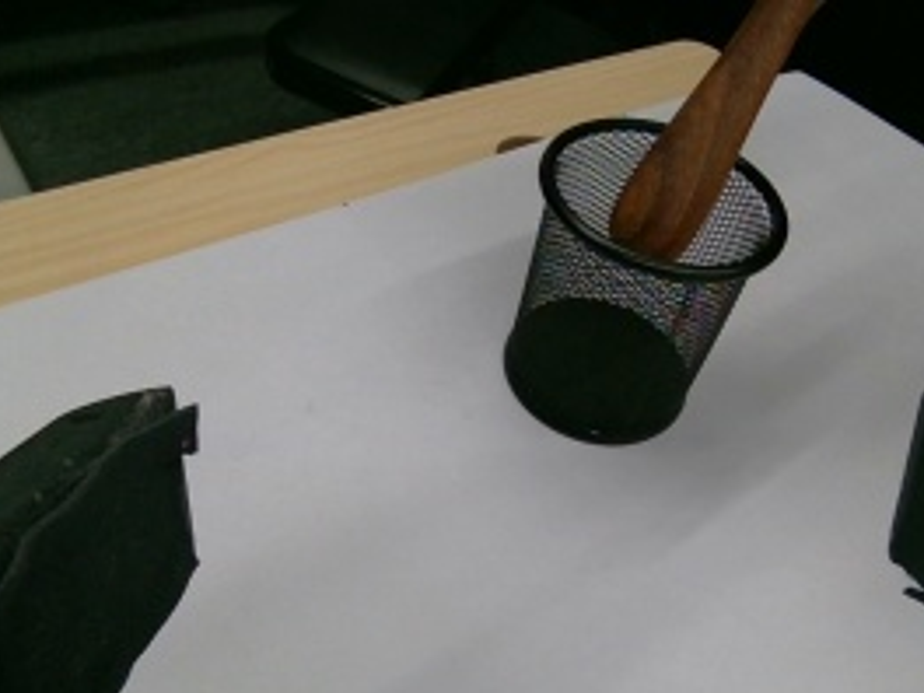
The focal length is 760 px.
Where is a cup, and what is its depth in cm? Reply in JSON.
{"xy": [645, 288], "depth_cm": 25.3}
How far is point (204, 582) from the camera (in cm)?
25.7
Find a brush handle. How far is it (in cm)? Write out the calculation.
Location: (705, 124)
Endpoints: (686, 101), (744, 135)
Size in the image = sqrt((744 - 686)**2 + (135 - 101)**2) = 67 px
Physical size ~ 2.2 cm
Distance = focal length * physical size / size in the image = 760 * 2.2 / 67 = 25.0 cm
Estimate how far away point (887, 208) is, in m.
0.470
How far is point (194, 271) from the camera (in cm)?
34.8
